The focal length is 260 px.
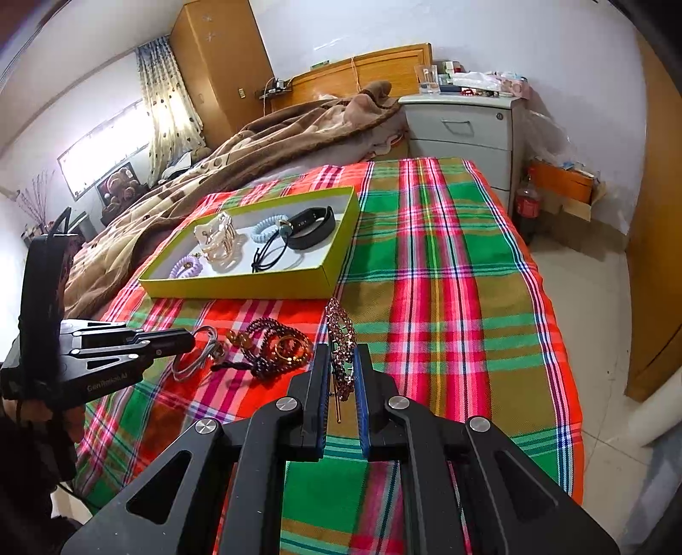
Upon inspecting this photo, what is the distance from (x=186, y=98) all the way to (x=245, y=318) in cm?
282.0

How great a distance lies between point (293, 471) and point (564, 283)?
1.039m

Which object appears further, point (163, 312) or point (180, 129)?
point (180, 129)

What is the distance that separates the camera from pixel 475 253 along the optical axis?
8.28 inches

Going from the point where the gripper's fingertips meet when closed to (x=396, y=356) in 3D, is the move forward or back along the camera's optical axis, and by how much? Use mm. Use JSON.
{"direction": "forward", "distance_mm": 36}

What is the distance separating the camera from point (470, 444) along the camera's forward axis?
2.18 inches

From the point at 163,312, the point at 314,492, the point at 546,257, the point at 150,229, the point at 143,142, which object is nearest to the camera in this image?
the point at 314,492

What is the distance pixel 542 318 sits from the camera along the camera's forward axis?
14.6cm

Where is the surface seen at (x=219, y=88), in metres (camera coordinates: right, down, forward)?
(-0.947, -1.566, 1.467)

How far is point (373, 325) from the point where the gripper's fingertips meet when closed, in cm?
6.3

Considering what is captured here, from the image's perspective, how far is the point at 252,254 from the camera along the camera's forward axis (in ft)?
0.978

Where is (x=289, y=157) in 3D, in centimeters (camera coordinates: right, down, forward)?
(-14.0, -36.1, 66.5)

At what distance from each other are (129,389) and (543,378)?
0.351m

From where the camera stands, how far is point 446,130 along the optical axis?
72.2 centimetres

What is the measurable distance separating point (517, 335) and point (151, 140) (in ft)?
9.479

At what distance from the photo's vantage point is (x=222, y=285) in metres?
0.233

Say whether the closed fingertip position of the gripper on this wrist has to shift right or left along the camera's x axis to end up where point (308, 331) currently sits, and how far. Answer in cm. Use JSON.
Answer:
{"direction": "left", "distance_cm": 2.5}

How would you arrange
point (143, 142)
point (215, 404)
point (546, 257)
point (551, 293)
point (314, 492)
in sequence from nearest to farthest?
point (314, 492) < point (215, 404) < point (551, 293) < point (546, 257) < point (143, 142)

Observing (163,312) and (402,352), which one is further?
(163,312)

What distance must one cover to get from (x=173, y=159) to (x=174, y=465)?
9.484 ft

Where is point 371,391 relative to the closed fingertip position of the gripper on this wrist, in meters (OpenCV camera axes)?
(0.009, -0.002, -0.048)

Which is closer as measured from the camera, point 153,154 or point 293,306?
point 293,306

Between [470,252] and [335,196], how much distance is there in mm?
174

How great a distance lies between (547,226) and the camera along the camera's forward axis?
2.728ft

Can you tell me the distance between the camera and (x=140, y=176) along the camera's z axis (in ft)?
5.947

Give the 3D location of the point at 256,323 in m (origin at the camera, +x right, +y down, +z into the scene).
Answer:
(-0.072, 0.032, 0.218)

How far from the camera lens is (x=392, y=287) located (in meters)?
0.209
